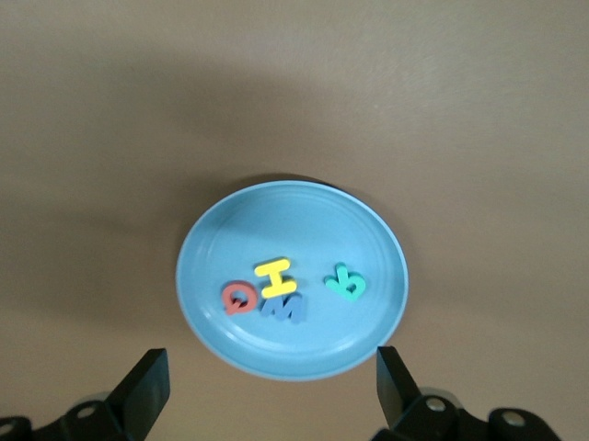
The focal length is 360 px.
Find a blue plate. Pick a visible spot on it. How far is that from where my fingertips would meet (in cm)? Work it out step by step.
Where the fingertips would meet: pixel (273, 351), depth ≈ 16.4 cm
Blue plate: pixel (309, 224), depth ≈ 30.6 cm
Forward = object depth - fingertip depth = 30.6 - 16.4 = 14.2 cm
Right of the fingertips ≈ 2.2 cm
Down from the fingertips ≈ -5.7 cm
Total distance = √(forward² + right² + down²) = √(14.2² + 2.2² + (-5.7)²) = 15.5 cm
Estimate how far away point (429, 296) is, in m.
0.329
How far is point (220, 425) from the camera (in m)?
0.404
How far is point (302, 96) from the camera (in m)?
0.271
